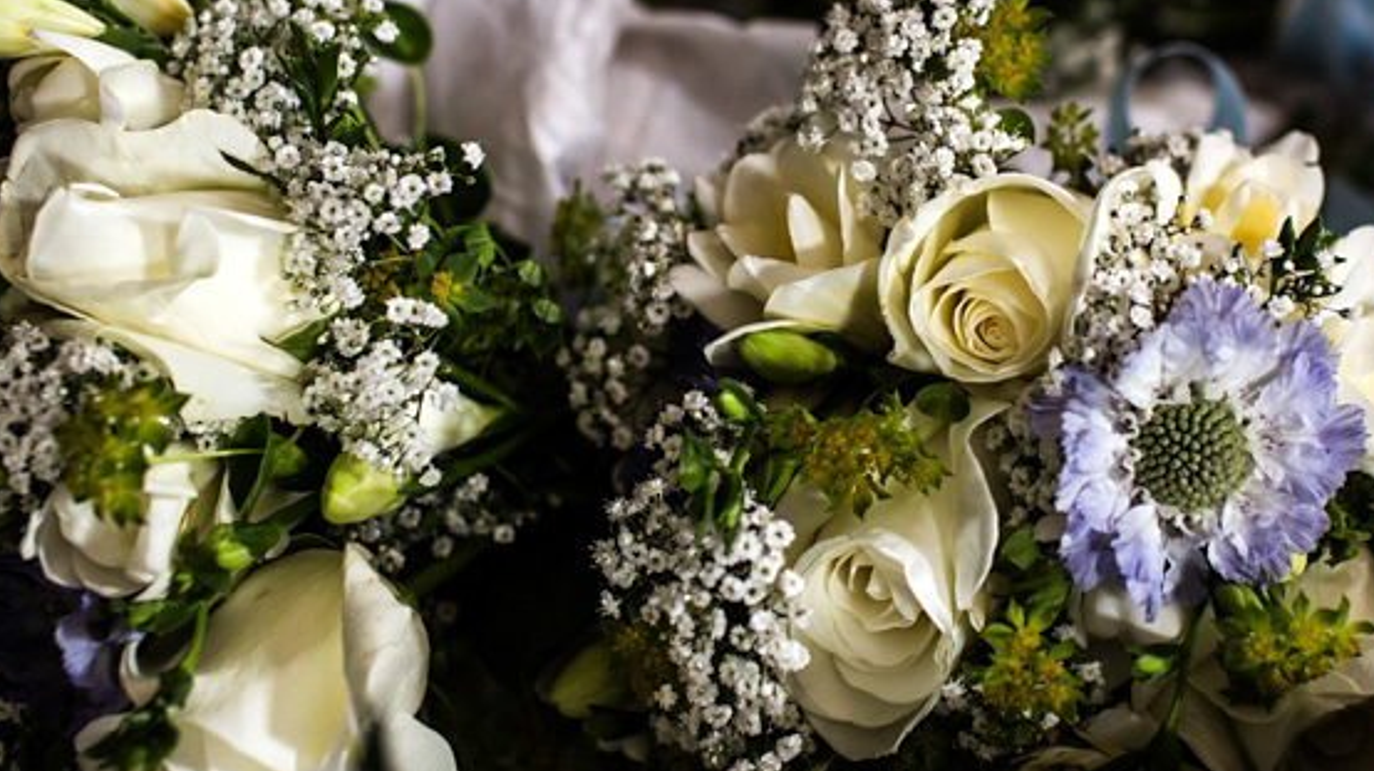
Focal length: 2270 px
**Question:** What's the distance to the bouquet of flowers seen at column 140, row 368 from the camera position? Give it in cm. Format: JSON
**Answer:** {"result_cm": 42.7}

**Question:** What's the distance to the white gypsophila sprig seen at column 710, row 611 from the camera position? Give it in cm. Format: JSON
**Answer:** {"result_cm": 43.6}

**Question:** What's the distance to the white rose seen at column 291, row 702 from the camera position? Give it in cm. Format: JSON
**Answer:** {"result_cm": 43.3}

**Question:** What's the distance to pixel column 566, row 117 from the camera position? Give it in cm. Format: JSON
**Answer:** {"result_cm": 58.2}

